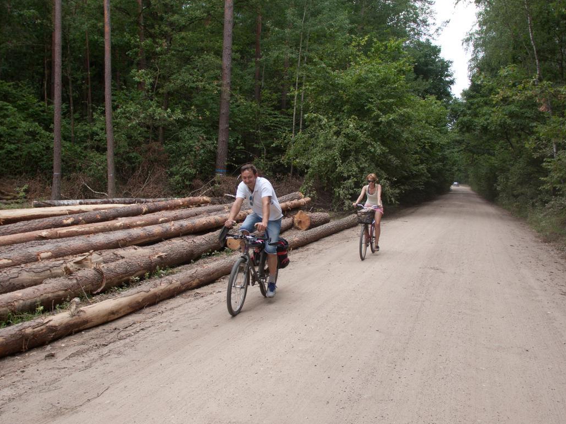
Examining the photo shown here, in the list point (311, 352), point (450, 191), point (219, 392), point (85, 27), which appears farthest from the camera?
point (450, 191)

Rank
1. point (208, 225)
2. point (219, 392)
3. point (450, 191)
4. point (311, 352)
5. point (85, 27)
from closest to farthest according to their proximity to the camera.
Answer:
1. point (219, 392)
2. point (311, 352)
3. point (208, 225)
4. point (85, 27)
5. point (450, 191)

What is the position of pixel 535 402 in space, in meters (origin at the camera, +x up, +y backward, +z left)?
(-1.60, -3.52, -2.12)

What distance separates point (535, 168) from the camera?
76.2ft

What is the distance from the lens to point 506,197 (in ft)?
99.0

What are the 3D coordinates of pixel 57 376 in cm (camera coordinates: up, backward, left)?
(-156, -406, 214)

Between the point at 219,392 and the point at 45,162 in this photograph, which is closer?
the point at 219,392

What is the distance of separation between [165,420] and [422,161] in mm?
26813

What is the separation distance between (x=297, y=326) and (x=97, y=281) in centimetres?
319

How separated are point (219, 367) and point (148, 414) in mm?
885

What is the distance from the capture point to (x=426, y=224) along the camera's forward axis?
612 inches

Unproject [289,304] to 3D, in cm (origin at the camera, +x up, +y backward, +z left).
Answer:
(-131, -599, -10)

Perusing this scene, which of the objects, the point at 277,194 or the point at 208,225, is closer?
the point at 208,225

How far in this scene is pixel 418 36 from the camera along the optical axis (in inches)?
1415

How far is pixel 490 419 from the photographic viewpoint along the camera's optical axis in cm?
325

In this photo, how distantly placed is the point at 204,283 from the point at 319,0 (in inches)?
706

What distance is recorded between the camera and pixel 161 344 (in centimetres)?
470

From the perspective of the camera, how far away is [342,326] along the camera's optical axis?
510 cm

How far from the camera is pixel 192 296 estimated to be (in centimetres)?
658

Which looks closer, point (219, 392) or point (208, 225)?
point (219, 392)

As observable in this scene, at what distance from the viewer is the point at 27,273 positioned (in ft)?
20.3

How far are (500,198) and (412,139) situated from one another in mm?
18187

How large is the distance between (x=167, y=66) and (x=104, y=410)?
1906 cm
